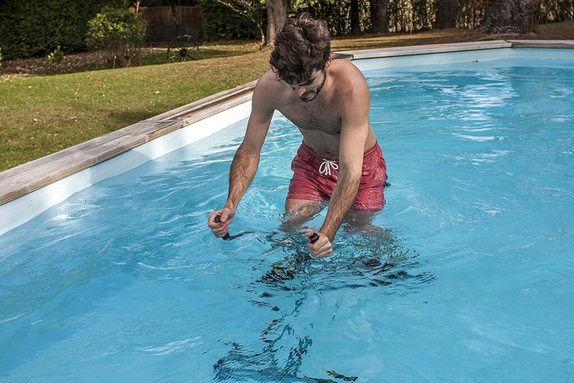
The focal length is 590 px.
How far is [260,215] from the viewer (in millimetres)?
4926

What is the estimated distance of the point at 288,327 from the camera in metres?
3.26

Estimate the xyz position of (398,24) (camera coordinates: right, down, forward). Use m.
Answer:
(4.18, -6.22, 22.02)

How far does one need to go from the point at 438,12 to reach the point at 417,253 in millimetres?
18716

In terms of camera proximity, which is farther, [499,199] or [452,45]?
[452,45]

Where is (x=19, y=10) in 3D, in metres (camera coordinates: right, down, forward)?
(-8.40, -5.69, 18.53)

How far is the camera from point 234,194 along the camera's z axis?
3211mm

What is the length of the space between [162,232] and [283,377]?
2.19 metres

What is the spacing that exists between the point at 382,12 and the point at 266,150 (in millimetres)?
15889

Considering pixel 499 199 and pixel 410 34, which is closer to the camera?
pixel 499 199

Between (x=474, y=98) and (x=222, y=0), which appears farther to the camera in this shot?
(x=222, y=0)

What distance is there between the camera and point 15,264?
4043mm

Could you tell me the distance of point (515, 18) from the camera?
578 inches

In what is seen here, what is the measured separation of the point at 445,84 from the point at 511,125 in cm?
319

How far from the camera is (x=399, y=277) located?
11.9 feet

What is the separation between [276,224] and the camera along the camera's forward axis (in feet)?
15.1

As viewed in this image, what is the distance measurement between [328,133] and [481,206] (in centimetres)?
207

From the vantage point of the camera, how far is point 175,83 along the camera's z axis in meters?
10.5

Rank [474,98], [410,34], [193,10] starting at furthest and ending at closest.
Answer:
[193,10], [410,34], [474,98]

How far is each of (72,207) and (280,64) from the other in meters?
2.95

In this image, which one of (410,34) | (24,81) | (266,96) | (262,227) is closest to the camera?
(266,96)

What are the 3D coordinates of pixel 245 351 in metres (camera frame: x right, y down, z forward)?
(-0.22, 0.83, 3.08)

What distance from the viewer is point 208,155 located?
6594mm
